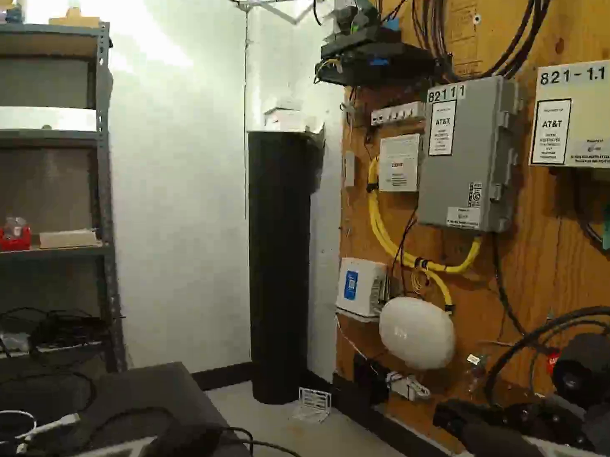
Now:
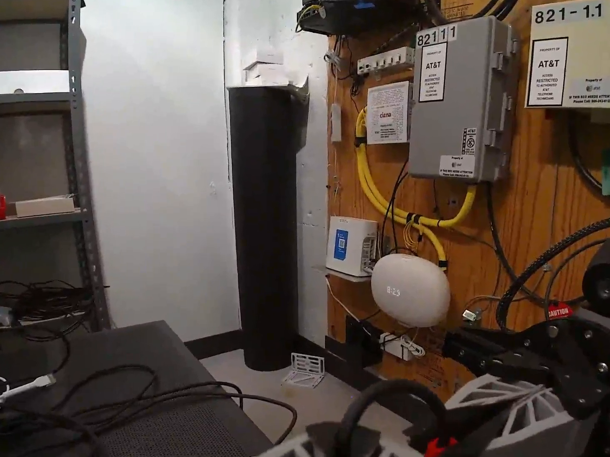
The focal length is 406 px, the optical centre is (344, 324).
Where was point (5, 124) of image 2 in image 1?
[32, 157]
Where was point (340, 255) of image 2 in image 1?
[350, 295]
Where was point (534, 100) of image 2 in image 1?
[537, 158]
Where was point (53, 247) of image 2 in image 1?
[74, 278]
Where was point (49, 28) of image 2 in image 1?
[77, 66]
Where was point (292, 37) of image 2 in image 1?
[311, 85]
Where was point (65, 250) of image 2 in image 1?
[85, 281]
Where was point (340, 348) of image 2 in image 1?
[347, 385]
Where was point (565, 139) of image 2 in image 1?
[568, 194]
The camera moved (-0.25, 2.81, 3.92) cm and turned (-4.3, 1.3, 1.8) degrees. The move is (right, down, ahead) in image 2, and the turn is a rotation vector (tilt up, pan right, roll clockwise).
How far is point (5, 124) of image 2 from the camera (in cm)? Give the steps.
In image 1: (32, 157)
Lens distortion: too large to triangulate
Estimated depth ≈ 122.4 cm
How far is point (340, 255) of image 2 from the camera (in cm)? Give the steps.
In image 1: (350, 295)
Lens distortion: small
Corrected for the turn = (350, 295) rotated by (4.3, -1.3, -1.8) degrees = (339, 264)
Parallax in y = 264 − 255 = 9 px, too small to triangulate
Estimated depth ≈ 149.4 cm
